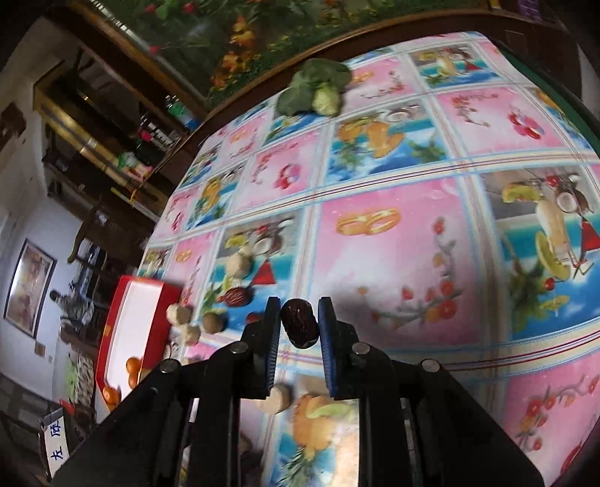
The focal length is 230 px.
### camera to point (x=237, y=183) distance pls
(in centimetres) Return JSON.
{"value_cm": 34}

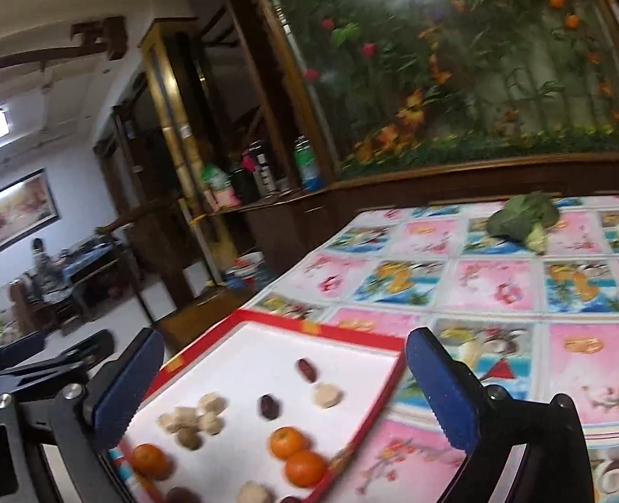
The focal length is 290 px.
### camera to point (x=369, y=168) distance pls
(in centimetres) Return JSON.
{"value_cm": 143}

